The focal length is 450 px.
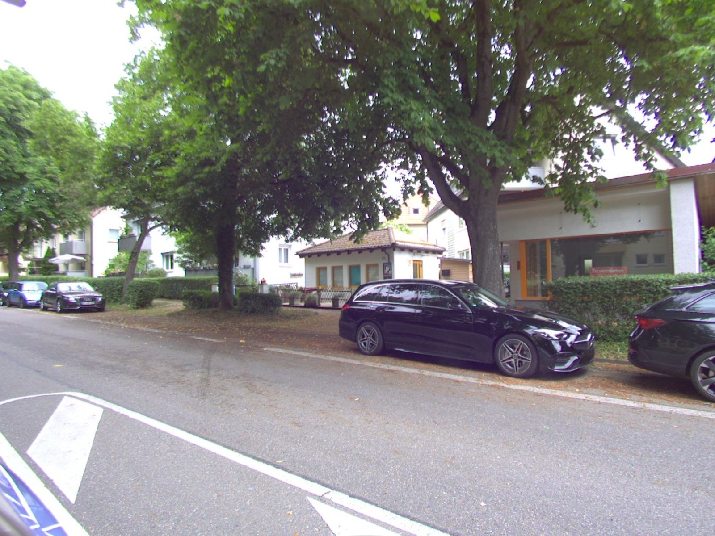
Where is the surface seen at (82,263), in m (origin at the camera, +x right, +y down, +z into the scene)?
(-26.93, -0.42, 44.47)

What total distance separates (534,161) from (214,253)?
43.0 ft

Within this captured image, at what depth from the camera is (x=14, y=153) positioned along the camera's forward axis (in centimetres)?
3145

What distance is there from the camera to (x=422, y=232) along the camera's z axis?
49.1 m

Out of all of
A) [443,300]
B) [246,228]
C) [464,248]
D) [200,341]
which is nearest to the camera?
[443,300]

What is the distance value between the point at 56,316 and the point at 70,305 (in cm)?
71

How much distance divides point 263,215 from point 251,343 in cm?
974

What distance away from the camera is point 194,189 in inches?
468

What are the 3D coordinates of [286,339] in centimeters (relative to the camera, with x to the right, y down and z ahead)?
(-175, 170, 1104)

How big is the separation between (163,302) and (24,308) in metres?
6.72

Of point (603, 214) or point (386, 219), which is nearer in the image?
point (603, 214)

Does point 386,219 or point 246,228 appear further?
point 246,228

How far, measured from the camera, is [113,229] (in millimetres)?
44985

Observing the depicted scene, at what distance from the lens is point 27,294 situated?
24.3 metres

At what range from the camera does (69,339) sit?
11.2m

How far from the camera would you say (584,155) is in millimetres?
9319

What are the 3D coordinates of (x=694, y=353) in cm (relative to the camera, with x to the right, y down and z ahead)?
(404, 100, 524)

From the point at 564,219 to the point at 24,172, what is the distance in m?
34.3

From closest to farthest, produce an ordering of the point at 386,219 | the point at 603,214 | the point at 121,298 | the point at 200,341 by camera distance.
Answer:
1. the point at 200,341
2. the point at 603,214
3. the point at 386,219
4. the point at 121,298

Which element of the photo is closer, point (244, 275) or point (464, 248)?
point (244, 275)

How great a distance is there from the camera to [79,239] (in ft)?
151

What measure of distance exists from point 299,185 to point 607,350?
11391 mm

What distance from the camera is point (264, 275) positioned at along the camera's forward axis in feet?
90.3
